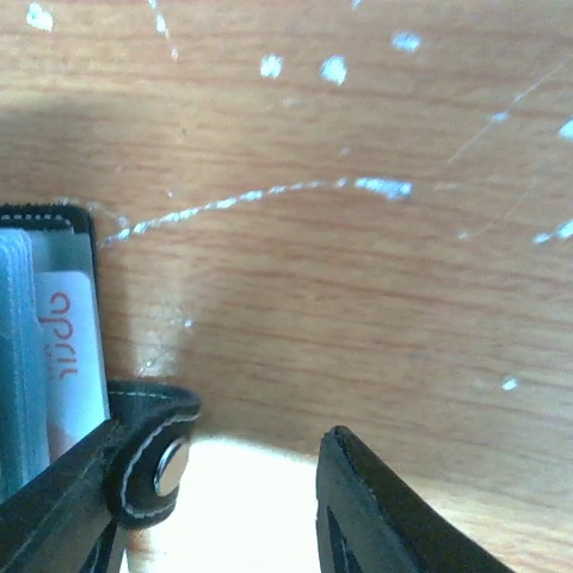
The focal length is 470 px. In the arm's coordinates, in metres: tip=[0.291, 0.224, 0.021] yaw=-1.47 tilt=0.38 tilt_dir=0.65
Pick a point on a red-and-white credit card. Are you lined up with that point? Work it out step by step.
Red-and-white credit card: pixel (71, 346)
Going straight down, the gripper lands at: (241, 418)
Gap right in the picture: about -0.033 m
Gap up in the picture: about 0.018 m
Picture right, in the arm's axes = (cos(yaw), sin(yaw)) = (cos(-1.47), sin(-1.47)) = (0.101, -0.995)
Picture up, in the arm's axes = (-sin(yaw), cos(yaw)) = (0.995, 0.101)
Move = gap right * picture right + gap up * picture up = -0.033 * (0.101, -0.995) + 0.018 * (0.995, 0.101) = (0.015, 0.035) m
Goal = tip + move = (0.291, 0.224) + (0.015, 0.035) = (0.306, 0.259) m
Length of the move = sqrt(0.015^2 + 0.035^2) = 0.038 m
Lined up (within 0.02 m)? 0.038 >= 0.02, so no
